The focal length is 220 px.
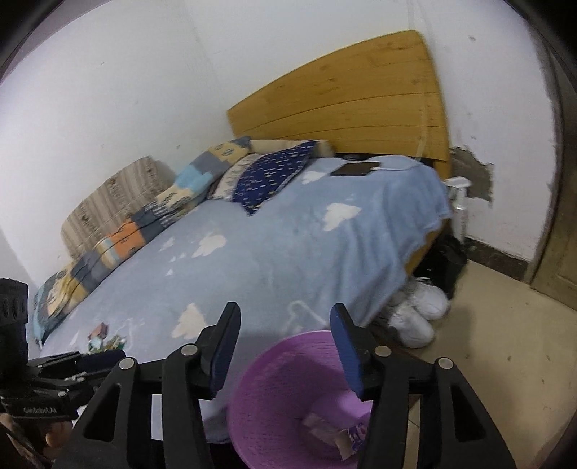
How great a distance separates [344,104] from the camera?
0.624 m

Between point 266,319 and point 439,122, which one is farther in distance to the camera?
point 439,122

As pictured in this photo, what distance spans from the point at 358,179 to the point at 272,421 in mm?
551

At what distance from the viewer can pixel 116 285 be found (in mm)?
717

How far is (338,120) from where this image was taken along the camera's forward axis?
2.263 ft

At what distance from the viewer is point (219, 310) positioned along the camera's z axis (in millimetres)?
397

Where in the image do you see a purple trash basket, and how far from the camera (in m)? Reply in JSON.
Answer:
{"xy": [274, 390], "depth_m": 0.285}

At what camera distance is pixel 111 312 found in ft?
1.837

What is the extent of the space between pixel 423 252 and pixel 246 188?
1.998 ft

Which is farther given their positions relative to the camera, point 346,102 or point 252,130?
point 252,130

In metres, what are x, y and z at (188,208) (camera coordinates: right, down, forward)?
(-0.484, -0.207, 1.028)

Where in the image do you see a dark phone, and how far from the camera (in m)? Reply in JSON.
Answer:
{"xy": [355, 169], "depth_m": 0.574}

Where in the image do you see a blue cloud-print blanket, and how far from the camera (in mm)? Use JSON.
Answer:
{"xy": [289, 245], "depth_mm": 469}

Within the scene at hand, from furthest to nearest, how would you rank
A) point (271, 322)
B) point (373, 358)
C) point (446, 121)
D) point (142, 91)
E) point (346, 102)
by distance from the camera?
point (142, 91), point (346, 102), point (446, 121), point (271, 322), point (373, 358)

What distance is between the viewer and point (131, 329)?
0.445 m

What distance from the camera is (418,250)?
0.431 meters

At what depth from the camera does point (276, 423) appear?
0.270 meters

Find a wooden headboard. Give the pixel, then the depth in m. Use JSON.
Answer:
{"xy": [353, 101], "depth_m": 0.590}

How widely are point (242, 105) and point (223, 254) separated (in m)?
1.030

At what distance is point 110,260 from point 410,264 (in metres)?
1.221

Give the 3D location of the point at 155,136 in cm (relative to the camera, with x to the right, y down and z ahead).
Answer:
(-82.8, -72.2, 110.9)
